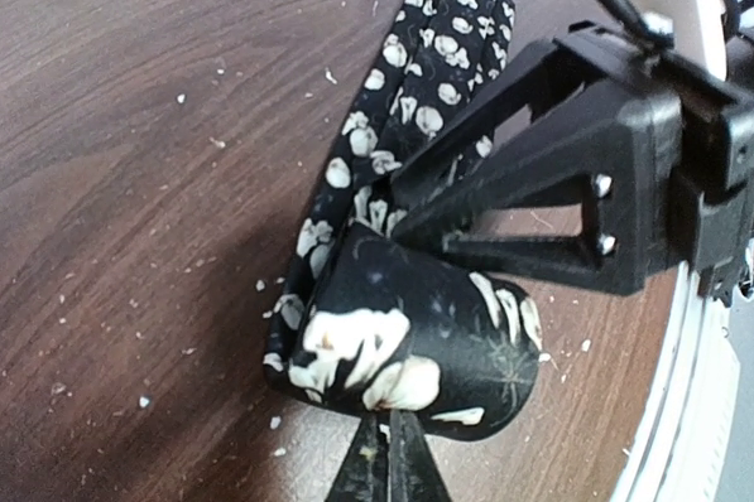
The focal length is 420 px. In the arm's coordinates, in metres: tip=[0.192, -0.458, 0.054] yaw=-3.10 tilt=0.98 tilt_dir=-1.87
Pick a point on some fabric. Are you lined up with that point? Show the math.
Fabric: at (387, 332)
Going straight down, the gripper lands at: (332, 422)
Error right in the picture ~ -0.007 m (measured parallel to the ground, though from here the point appears right of the landing spot)
Error up in the picture ~ 0.021 m
Picture right, in the arm's axes = (cos(yaw), sin(yaw)) = (cos(-3.10), sin(-3.10)) = (-0.999, -0.042)
Picture up, in the arm's axes = (-sin(yaw), cos(yaw)) = (0.042, -0.999)
Move = error right * picture right + error up * picture up = -0.007 * (-0.999, -0.042) + 0.021 * (0.042, -0.999) = (0.008, -0.021) m
Target = tip + move = (0.192, -0.458) + (0.008, -0.021) = (0.200, -0.479) m
Length of the move = sqrt(0.008**2 + (-0.021)**2) = 0.022 m
Lined up (within 0.02 m)? 0.022 >= 0.02, so no
